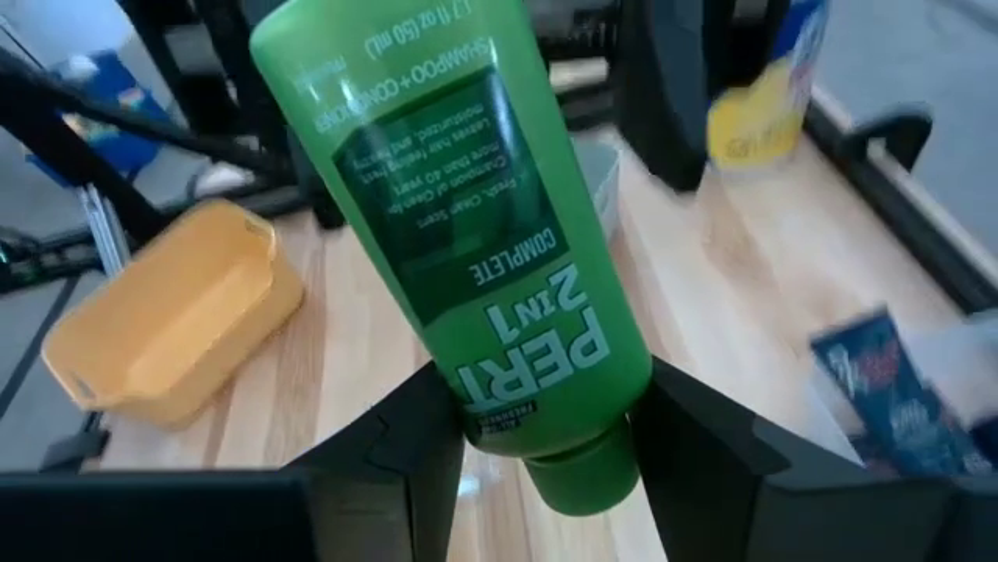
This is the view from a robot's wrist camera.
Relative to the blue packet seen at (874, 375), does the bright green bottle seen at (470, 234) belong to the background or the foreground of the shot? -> The foreground.
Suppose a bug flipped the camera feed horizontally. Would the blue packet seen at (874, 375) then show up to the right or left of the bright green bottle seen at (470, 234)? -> Left.
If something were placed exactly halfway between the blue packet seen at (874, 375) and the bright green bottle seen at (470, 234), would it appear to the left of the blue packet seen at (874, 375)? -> Yes.
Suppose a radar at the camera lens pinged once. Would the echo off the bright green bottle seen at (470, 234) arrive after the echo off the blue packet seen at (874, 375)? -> No.
